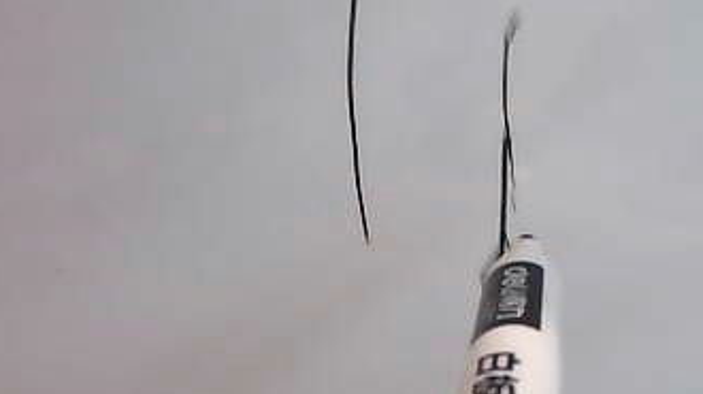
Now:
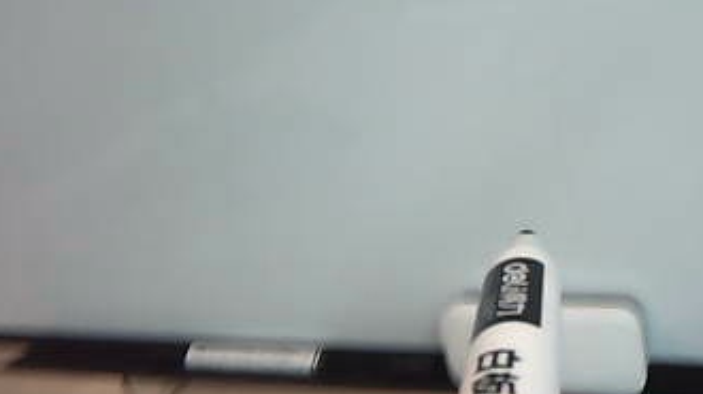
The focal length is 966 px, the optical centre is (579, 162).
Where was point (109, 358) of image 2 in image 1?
out of view
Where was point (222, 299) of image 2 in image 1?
out of view
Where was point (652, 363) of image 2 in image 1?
out of view
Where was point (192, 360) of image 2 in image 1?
out of view
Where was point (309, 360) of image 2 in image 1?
out of view
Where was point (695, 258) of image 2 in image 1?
out of view
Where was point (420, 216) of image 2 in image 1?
out of view
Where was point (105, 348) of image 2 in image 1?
out of view
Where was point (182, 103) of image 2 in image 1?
out of view
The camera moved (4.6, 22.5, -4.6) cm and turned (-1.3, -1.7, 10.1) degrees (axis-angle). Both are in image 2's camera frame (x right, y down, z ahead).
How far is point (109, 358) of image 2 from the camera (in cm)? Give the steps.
Match in image 1: out of view, so can't triangulate
Depth by eye: about 71.3 cm
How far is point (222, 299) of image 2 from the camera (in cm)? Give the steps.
Match in image 1: out of view, so can't triangulate
Depth by eye: about 68.1 cm
